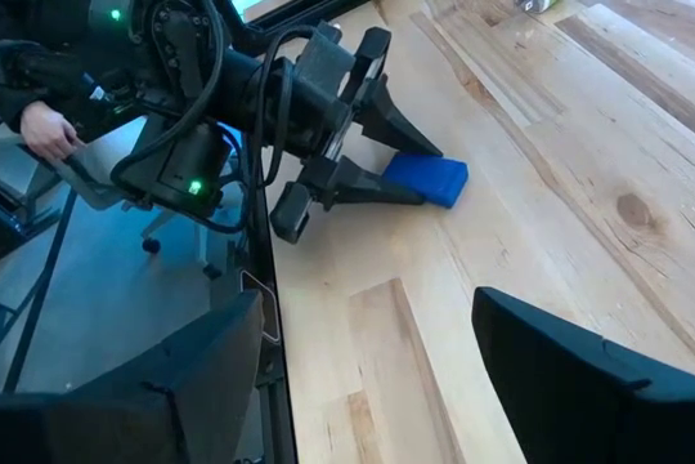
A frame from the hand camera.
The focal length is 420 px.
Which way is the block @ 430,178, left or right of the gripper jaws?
right

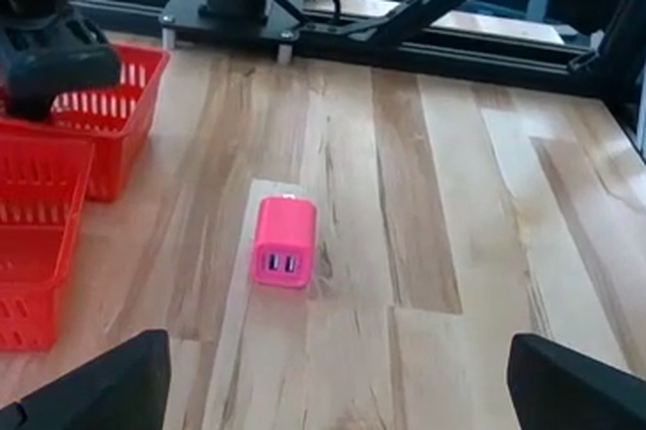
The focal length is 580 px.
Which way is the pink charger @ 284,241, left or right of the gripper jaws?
left

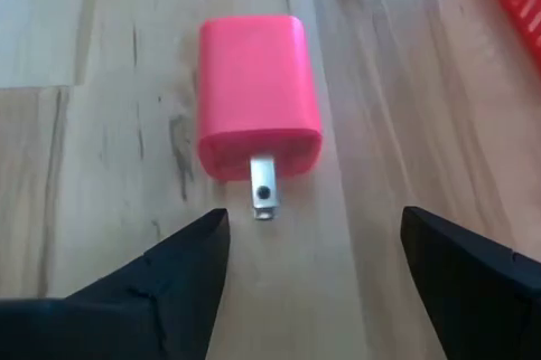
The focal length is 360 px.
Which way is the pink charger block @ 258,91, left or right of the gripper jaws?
left

